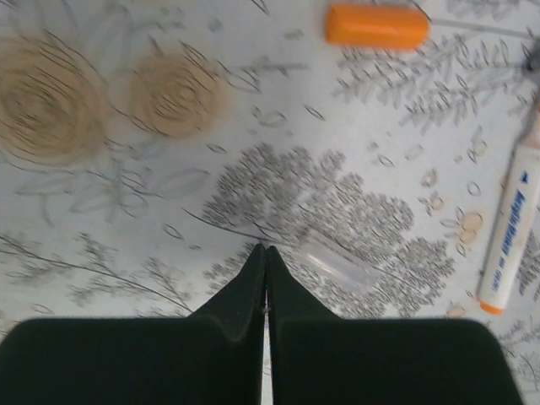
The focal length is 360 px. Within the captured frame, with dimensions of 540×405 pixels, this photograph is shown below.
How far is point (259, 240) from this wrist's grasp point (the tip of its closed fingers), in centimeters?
0.6

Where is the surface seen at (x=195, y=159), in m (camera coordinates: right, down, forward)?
(-0.026, -0.015, 0.129)

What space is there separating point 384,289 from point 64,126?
152 millimetres

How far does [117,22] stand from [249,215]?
7.8cm

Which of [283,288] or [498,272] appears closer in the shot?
[283,288]

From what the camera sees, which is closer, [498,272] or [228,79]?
[228,79]

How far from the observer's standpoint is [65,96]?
0.111 metres

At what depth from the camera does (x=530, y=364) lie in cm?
23.7

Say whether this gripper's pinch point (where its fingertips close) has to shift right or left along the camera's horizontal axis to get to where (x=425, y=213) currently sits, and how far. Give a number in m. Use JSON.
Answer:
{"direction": "right", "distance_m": 0.070}

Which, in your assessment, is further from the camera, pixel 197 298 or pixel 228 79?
pixel 197 298

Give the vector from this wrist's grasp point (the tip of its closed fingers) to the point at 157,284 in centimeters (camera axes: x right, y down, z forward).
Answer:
(-4.5, 1.4, 0.0)

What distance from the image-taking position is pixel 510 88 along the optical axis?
0.140 metres

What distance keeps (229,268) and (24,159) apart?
3.28 inches

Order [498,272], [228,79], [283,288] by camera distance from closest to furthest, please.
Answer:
[283,288] < [228,79] < [498,272]

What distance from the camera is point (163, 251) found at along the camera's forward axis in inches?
5.62

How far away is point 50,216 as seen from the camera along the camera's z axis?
128mm

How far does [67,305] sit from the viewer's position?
0.145 m

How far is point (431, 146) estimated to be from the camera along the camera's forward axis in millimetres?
145

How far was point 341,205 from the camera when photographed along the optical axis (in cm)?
14.9

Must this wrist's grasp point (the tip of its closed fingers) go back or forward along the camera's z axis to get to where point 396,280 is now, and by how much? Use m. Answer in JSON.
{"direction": "forward", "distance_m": 0.026}

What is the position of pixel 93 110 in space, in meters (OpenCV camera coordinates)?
(-0.056, -0.029, 0.115)

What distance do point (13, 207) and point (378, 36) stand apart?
13.3cm

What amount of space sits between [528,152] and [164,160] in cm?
14.5

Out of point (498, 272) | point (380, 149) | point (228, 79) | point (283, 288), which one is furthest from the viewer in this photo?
point (498, 272)

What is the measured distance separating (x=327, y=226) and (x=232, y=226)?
4.0 cm

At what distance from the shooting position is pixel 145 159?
4.93 inches

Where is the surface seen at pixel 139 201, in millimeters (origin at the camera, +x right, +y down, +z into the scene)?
(-47, 0, 132)
